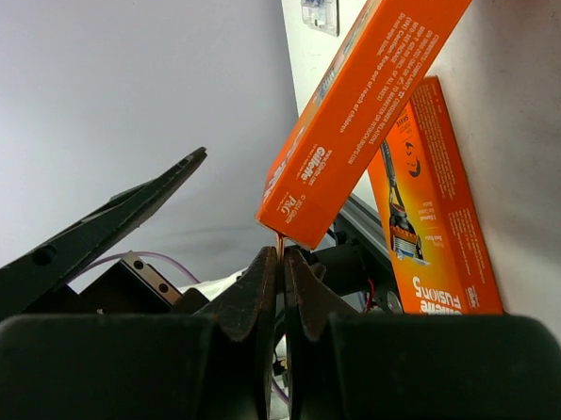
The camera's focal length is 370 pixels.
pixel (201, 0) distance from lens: 22.8 in.
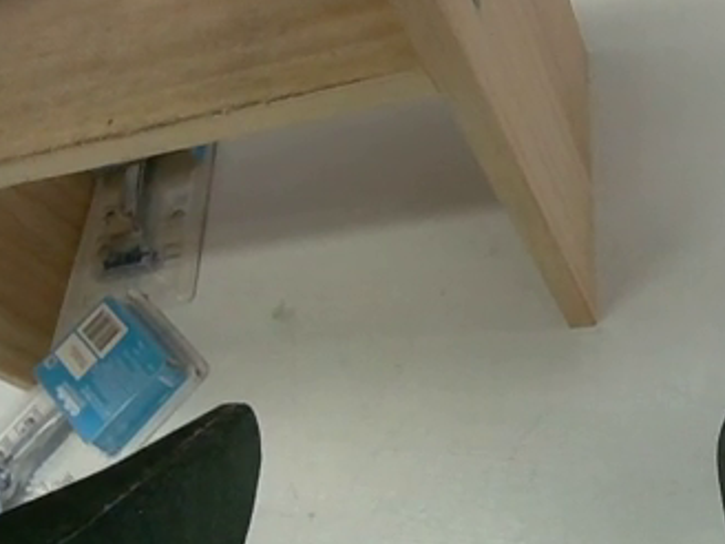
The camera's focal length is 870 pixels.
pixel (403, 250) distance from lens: 21.6 in.
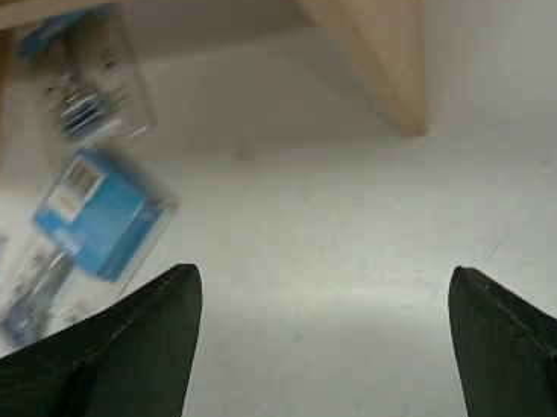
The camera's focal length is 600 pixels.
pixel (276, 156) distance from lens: 16.7 in.
